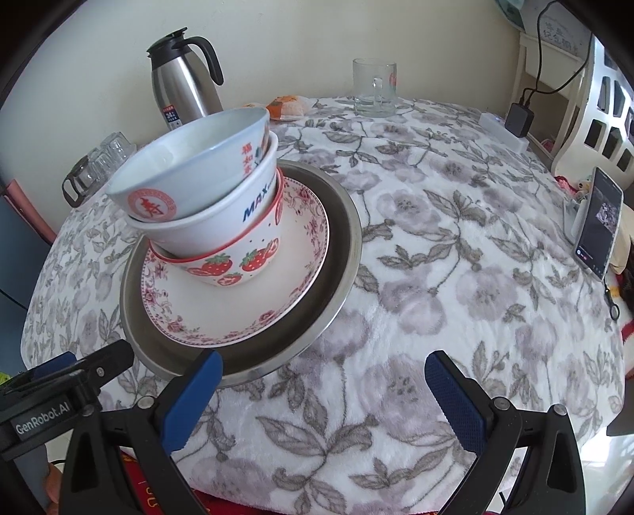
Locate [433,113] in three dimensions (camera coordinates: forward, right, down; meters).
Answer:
(0.381, 0.234, -0.344)

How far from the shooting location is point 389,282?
218 mm

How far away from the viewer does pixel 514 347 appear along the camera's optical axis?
0.170 m

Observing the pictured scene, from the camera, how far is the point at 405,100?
1.376ft

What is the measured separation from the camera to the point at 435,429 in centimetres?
15.1

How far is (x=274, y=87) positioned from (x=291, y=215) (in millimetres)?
470

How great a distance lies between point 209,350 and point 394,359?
5.63 inches

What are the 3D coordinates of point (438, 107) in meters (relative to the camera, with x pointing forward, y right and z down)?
(0.399, 0.262, -0.386)

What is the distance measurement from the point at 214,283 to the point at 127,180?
0.103 metres

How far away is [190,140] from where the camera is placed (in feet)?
0.495

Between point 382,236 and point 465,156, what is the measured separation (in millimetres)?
234

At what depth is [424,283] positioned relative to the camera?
21.3cm

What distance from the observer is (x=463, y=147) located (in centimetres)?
31.6

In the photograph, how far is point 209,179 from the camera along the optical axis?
0.323 ft

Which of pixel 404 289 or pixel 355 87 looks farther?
pixel 355 87

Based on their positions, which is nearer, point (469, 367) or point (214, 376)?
point (214, 376)

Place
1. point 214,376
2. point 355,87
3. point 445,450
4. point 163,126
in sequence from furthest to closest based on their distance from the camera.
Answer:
point 163,126 → point 355,87 → point 445,450 → point 214,376

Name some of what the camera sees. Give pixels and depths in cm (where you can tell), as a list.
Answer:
- glass mug (375, 87)
- floral-rimmed plate (293, 277): 19.0 cm
- steel plate (341, 254): 17.2 cm
- steel thermos (186, 87)
- glass pot (83, 177)
- red seal (152, 205): 9.2 cm
